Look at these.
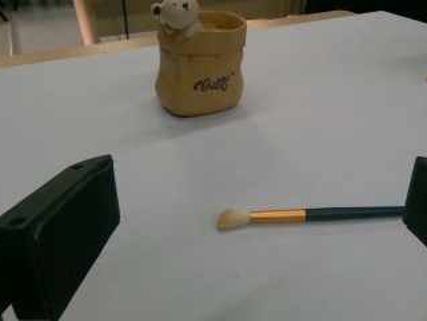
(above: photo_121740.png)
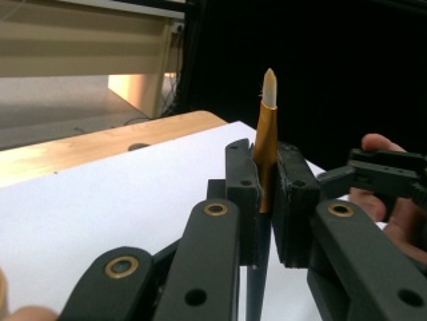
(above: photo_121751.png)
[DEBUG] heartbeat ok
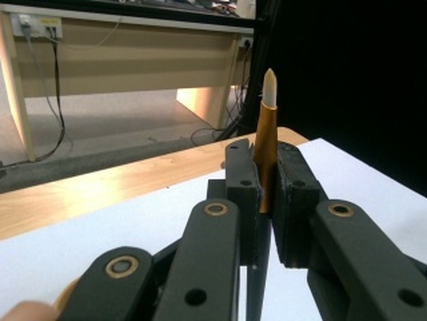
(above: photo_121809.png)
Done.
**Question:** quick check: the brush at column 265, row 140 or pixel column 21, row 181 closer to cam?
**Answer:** That's the brush at column 265, row 140.

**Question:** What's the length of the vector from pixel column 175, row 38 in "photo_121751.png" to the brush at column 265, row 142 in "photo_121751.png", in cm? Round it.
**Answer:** approx 186 cm

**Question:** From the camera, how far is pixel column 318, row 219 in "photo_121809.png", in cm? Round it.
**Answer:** Somewhere near 7 cm.

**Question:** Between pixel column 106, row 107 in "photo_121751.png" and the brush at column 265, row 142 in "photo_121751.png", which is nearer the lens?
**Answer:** I'd say the brush at column 265, row 142 in "photo_121751.png".

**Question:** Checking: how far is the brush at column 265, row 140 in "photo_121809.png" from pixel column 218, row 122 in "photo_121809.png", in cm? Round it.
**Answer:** I get 198 cm.

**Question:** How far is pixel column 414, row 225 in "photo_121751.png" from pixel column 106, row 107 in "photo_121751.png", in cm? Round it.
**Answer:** About 208 cm.

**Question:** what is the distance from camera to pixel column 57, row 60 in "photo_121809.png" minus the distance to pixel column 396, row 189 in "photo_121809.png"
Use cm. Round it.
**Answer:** Something like 82 cm.

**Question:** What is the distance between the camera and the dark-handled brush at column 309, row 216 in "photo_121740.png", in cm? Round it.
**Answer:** Around 18 cm.

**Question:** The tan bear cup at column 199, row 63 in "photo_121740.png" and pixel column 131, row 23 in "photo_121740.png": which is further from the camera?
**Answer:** Pixel column 131, row 23 in "photo_121740.png", by depth.

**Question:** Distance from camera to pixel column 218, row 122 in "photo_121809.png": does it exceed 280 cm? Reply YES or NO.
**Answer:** NO

